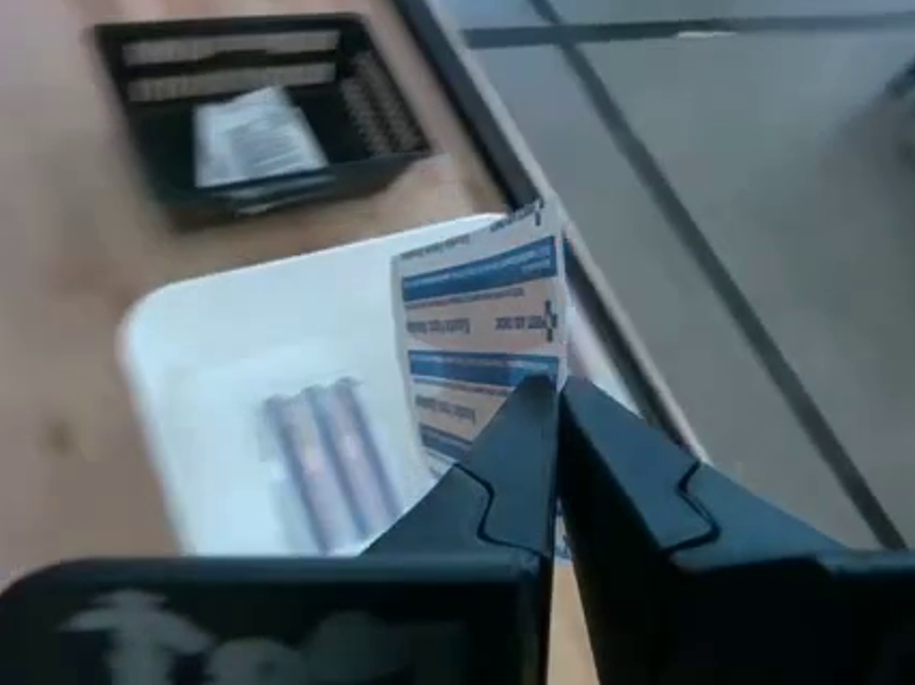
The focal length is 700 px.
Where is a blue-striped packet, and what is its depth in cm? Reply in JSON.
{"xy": [480, 342], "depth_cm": 13.8}
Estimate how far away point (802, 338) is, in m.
1.83
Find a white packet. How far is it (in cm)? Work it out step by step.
Pixel: (252, 134)
Edge pixels: (196, 145), (308, 125)
Apparent span = √((308 - 196)² + (145 - 125)²) = 114 px
Actual span ≈ 6.3 cm
Distance from the camera = focal length × actual span / apparent span = 700 × 6.3 / 114 = 38.7 cm
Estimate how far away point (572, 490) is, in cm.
9.0
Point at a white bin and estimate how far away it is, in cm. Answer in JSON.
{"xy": [228, 396], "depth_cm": 33.7}
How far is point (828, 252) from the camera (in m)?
2.06
